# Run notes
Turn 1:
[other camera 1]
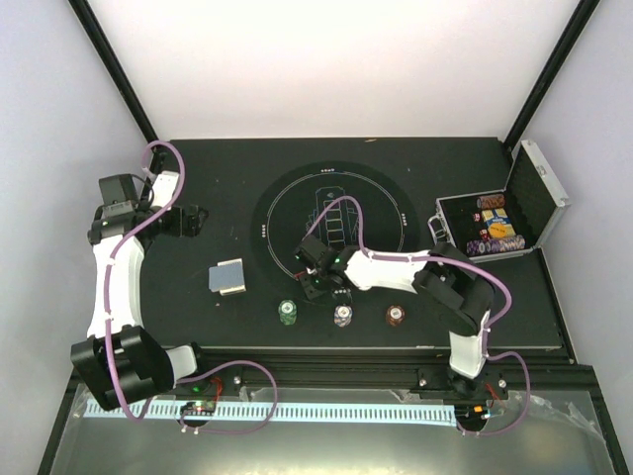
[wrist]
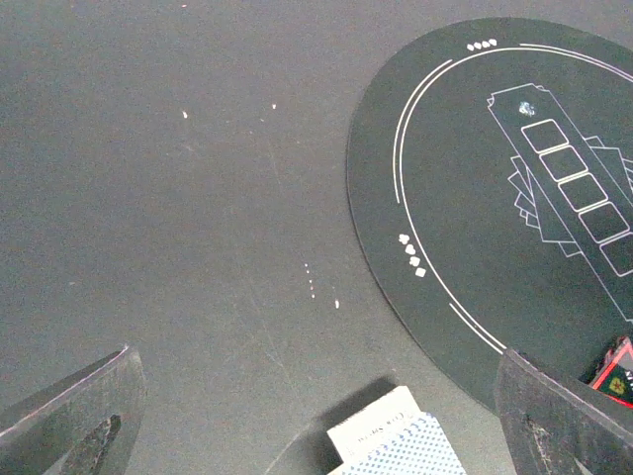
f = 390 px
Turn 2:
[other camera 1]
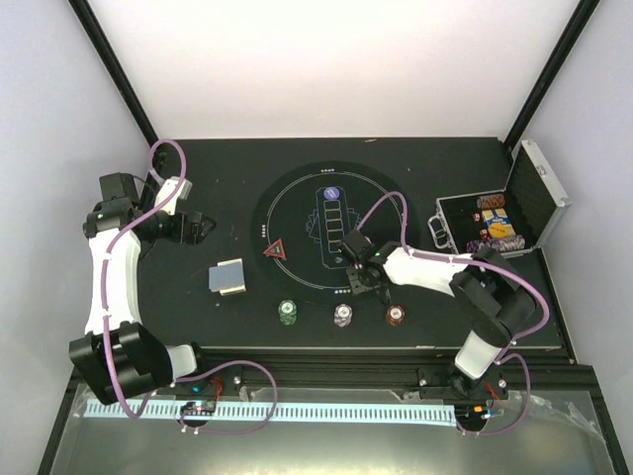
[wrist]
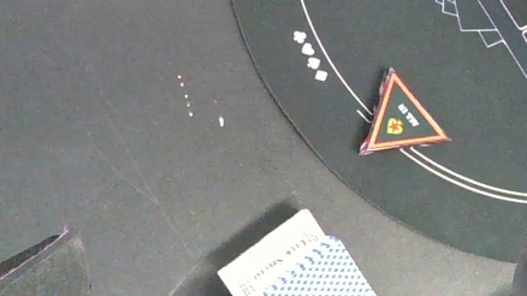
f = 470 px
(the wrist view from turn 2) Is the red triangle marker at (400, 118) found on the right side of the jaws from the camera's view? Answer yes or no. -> yes
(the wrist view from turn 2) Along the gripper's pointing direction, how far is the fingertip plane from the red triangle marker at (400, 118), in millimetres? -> In the gripper's forward direction, the gap from the tips to the red triangle marker at (400, 118) measures 224 millimetres.
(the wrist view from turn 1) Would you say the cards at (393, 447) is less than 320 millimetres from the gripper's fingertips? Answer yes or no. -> yes
